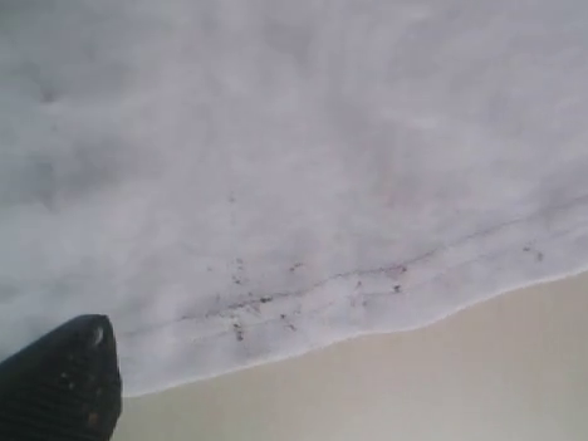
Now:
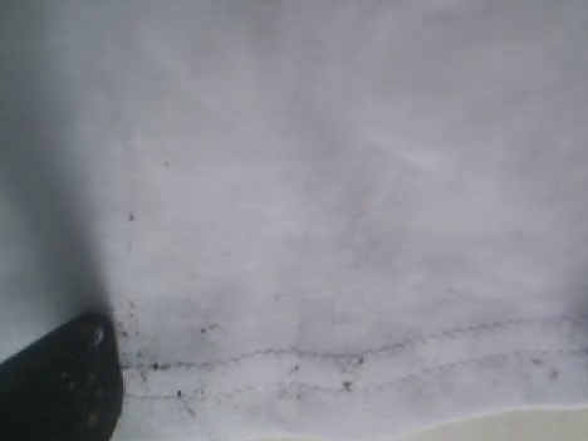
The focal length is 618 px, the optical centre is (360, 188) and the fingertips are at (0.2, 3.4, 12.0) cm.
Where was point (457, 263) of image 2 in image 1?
[462, 189]
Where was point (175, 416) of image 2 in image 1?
[282, 332]
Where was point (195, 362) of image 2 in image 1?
[290, 292]
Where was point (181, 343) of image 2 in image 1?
[278, 281]
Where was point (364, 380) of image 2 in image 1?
[409, 282]
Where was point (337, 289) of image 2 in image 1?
[379, 223]
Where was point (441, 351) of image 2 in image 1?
[459, 253]
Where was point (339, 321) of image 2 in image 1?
[384, 245]
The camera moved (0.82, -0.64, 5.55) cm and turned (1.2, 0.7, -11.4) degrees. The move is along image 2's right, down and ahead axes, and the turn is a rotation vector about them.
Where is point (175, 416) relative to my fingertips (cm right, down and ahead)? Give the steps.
Match in image 1: (282, 332)
Lens distortion: small
With the camera's turn undone = (282, 332) rotated by (-1.2, -0.7, 11.4) degrees = (246, 327)
Shift in y = 327 - 416 = -89 px
Pixels from centre = 327 - 188 = 139 px
Depth = (focal length * move down - pixels from centre * move ahead) / shift = (618 * (-0.64) - 139 * 5.55) / (-89) = (-395.52 - 771.45) / (-89) = -1166.97 / (-89) = 13.1 cm
Right of the camera = (x - centre x) * depth / focal length = (175 - 360) * 13.1 / 618 = -3.9 cm
Down from the camera = (y - centre y) * depth / focal length = (416 - 188) * 13.1 / 618 = 4.8 cm
From the fingertips = (right, down, depth) - fingertips = (-3.9, 4.8, 13.1) - (0.2, 3.4, 12.0) = (-4.1, 1.4, 1.1) cm
Would closing now pinch that exact spot? no
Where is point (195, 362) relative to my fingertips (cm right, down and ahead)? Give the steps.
Match in image 1: (290, 292)
Lens distortion: small
With the camera's turn undone = (290, 292) rotated by (-1.2, -0.7, 11.4) degrees = (262, 289)
Shift in y = 289 - 362 = -73 px
Pixels from centre = 289 - 188 = 101 px
Depth = (focal length * move down - pixels from centre * move ahead) / shift = (618 * (-0.64) - 101 * 5.55) / (-73) = (-395.52 - 560.55) / (-73) = -956.07 / (-73) = 13.1 cm
Right of the camera = (x - centre x) * depth / focal length = (195 - 360) * 13.1 / 618 = -3.5 cm
Down from the camera = (y - centre y) * depth / focal length = (362 - 188) * 13.1 / 618 = 3.7 cm
From the fingertips = (right, down, depth) - fingertips = (-3.5, 3.7, 13.1) - (0.2, 3.4, 12.0) = (-3.7, 0.3, 1.1) cm
Would closing now pinch that exact spot? maybe
